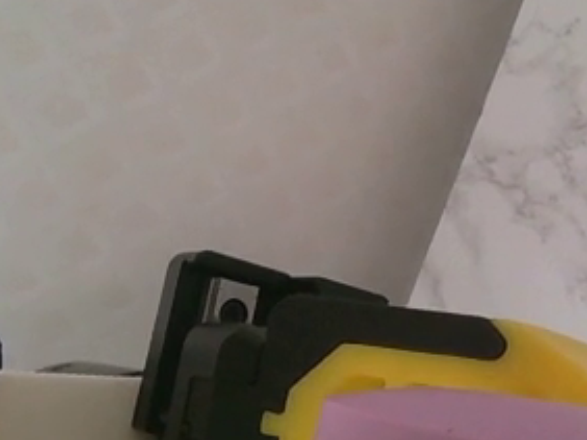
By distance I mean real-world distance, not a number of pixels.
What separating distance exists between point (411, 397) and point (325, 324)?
42mm

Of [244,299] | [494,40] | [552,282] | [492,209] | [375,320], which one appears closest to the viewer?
[375,320]

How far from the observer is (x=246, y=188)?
2.265 feet

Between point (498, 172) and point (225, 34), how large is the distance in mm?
236

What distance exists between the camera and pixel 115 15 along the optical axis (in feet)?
2.019

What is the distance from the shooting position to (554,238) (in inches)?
21.72

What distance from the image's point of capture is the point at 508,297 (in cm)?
58.5

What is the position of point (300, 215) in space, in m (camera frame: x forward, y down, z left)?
(0.716, -0.003, -0.008)

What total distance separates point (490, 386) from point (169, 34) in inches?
22.05

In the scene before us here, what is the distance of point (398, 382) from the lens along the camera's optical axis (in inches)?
4.57

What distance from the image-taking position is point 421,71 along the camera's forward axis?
28.19 inches

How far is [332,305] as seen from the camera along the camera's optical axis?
126mm

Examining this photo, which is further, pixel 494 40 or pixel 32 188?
pixel 494 40

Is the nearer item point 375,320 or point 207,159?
point 375,320

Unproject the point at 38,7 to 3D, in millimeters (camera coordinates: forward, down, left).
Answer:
(597, -146, 173)

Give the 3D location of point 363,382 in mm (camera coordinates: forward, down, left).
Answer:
(119, 24, -10)

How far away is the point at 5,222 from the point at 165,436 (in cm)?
52.7

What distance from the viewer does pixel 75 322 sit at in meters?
0.674

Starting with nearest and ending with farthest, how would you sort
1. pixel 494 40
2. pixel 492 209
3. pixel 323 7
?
pixel 492 209 → pixel 323 7 → pixel 494 40

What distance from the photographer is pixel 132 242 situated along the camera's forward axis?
0.670m

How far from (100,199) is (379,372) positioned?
0.557 metres

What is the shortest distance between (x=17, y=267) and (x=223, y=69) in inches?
8.45
